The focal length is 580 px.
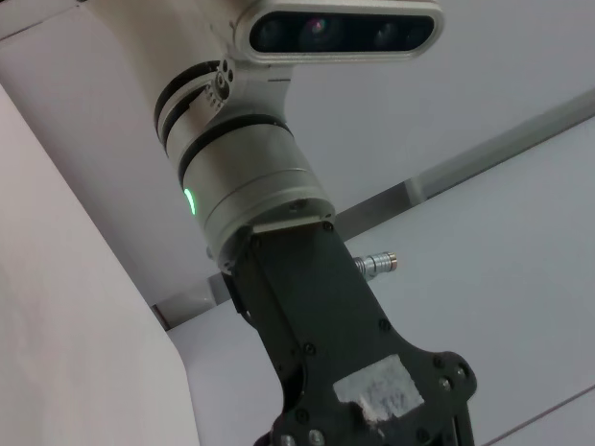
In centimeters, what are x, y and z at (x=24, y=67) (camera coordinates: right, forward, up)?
(-26.1, 56.4, 14.9)

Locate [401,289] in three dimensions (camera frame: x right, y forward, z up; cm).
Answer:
(13.1, 72.7, -8.3)

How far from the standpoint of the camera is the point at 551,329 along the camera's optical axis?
0.586 m

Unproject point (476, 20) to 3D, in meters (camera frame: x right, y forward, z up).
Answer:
(0.215, 0.704, 0.244)

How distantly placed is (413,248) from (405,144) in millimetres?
142

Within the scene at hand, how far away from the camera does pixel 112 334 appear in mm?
518

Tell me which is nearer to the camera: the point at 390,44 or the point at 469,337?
the point at 390,44

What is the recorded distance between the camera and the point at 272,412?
0.651 m

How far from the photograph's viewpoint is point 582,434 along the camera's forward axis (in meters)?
0.488

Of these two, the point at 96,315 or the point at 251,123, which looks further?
the point at 96,315

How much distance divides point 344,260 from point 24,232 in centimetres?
31.5

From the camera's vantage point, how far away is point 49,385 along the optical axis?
0.350m

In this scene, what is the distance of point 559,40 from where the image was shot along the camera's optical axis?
0.772 metres

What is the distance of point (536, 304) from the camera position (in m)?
0.619

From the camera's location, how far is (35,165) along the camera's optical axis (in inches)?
20.99

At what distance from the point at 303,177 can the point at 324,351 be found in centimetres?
6.0

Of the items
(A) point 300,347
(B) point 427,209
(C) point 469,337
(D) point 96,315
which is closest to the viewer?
(A) point 300,347

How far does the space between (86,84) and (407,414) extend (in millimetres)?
523

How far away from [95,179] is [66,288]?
22.7 centimetres

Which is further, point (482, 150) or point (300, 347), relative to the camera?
point (482, 150)

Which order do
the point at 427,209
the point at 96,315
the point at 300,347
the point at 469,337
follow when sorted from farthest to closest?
the point at 427,209 > the point at 469,337 > the point at 96,315 > the point at 300,347

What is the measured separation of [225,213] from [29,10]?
1.465 feet

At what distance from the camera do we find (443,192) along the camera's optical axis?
2.800 feet
